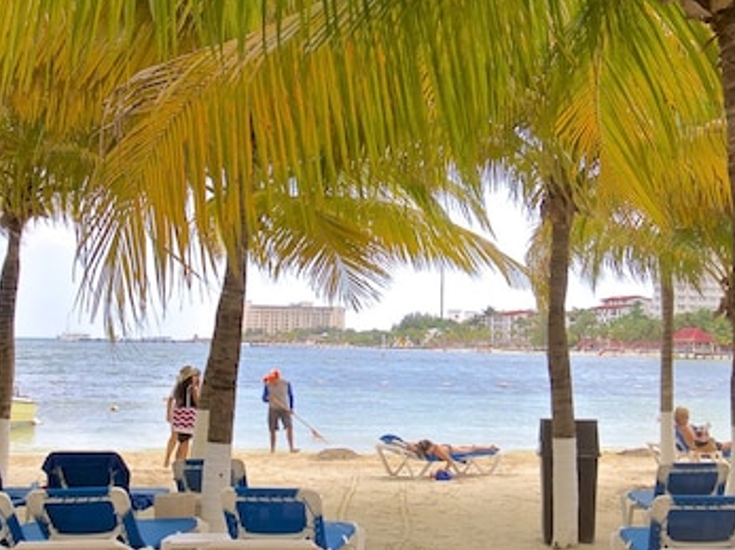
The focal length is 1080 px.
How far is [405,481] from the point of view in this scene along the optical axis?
14.6m

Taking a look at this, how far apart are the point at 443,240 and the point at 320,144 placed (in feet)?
17.0

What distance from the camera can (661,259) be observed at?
1525 centimetres

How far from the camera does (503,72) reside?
5137mm

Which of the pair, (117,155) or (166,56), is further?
(166,56)

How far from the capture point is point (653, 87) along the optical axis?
589cm

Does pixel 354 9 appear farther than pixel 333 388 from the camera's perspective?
No

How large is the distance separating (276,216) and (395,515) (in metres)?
3.55

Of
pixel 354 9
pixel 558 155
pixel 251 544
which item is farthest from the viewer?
pixel 558 155

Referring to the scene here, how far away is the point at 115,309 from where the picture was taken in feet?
16.0

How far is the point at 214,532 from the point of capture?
7049mm

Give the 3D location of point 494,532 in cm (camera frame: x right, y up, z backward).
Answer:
(118, -233, -979)

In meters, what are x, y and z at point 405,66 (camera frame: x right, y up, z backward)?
(0.17, 0.90, -4.62)

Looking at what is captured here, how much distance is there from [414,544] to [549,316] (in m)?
2.42

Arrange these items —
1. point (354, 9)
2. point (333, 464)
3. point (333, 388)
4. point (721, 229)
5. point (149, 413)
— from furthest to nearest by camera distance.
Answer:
1. point (333, 388)
2. point (149, 413)
3. point (333, 464)
4. point (721, 229)
5. point (354, 9)

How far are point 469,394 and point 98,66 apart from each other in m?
55.6

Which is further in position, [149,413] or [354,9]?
[149,413]

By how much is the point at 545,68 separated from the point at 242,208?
7.03 feet

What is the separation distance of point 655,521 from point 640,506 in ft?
5.87

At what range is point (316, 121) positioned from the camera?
4.68 m

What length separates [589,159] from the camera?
9.12 metres

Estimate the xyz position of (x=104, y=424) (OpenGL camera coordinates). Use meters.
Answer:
(-9.14, -5.22, -38.72)

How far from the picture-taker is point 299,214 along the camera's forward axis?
9126 millimetres
